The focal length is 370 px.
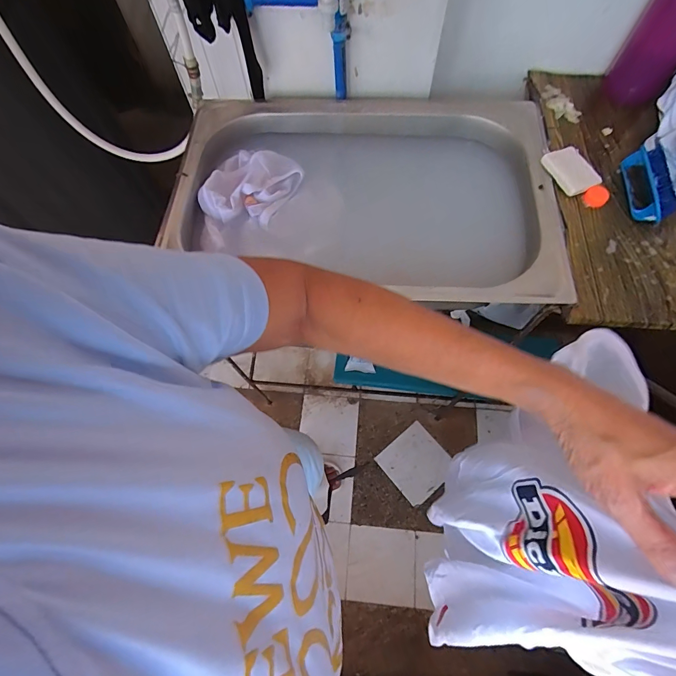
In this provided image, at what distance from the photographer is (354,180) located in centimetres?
73.2

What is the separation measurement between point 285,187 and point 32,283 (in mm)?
561

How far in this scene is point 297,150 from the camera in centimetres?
70.4

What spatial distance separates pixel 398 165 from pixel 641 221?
0.398 m

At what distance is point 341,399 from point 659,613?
3.449 ft

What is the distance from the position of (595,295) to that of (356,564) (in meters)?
1.002

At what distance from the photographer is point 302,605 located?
20.7 cm

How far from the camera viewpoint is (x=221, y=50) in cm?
81.4

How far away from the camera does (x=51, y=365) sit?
14.2 cm

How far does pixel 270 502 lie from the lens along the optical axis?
0.212m

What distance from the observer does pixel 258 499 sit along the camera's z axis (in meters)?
0.204

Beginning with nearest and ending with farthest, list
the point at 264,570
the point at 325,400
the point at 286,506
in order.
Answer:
the point at 264,570
the point at 286,506
the point at 325,400

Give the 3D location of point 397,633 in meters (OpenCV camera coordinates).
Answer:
(0.167, 0.827, 1.036)

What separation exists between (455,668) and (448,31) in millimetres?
1465

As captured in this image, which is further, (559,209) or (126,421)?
(559,209)

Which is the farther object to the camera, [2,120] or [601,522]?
[2,120]

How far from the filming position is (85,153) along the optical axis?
83.5 centimetres

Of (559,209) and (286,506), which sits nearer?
(286,506)

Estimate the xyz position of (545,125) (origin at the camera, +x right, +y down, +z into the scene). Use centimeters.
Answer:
(35.0, -35.8, 62.3)

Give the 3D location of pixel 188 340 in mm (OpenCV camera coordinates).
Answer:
(-83, 1, 207)

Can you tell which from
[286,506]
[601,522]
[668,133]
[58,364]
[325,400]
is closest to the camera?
[58,364]

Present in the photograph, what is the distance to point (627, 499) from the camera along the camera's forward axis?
21.6cm

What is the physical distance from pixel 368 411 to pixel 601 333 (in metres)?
0.946
